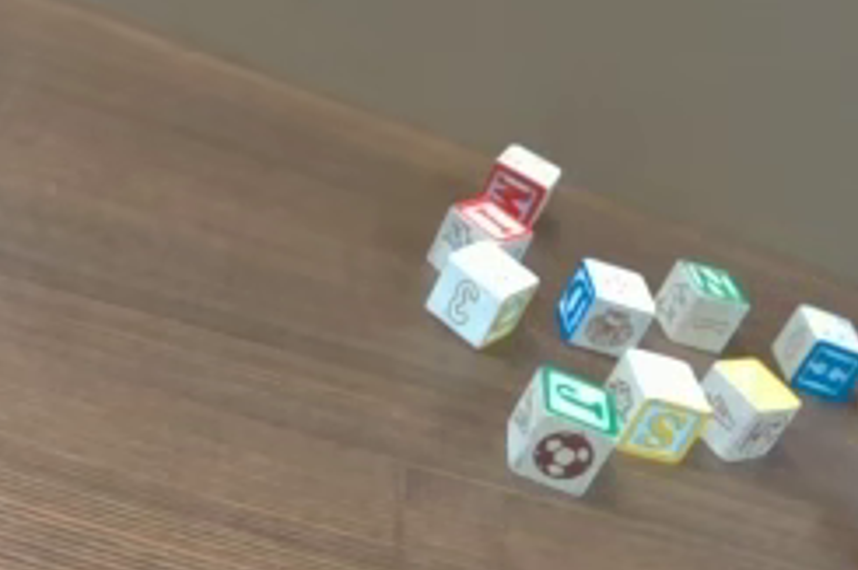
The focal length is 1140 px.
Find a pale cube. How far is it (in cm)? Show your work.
Position in the image: (481, 291)
Edge pixels: (441, 272), (521, 316)
Apparent size = √((521 − 441)² + (316 − 272)²) = 91 px
Actual size ≈ 3.7 cm
Distance = focal length × actual size ÷ apparent size = 1140 × 3.7 ÷ 91 = 46.4 cm
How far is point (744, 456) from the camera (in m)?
0.478
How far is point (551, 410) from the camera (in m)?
0.402
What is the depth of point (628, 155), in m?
0.651
